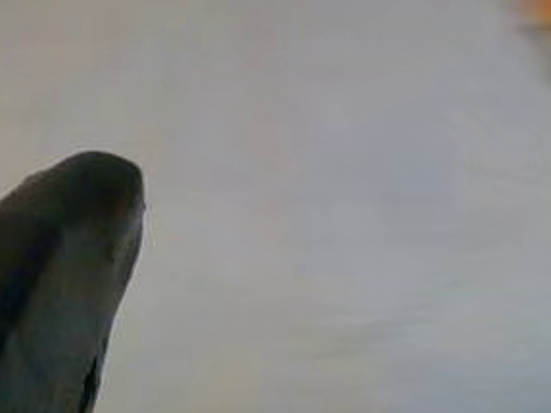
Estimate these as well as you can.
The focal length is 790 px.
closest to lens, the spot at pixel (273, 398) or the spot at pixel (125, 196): spot at pixel (125, 196)
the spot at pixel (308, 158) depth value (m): 0.499
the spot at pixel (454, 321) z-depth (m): 0.382
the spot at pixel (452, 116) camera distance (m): 0.529
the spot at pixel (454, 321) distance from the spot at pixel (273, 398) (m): 0.093
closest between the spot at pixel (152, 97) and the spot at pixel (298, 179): spot at pixel (298, 179)
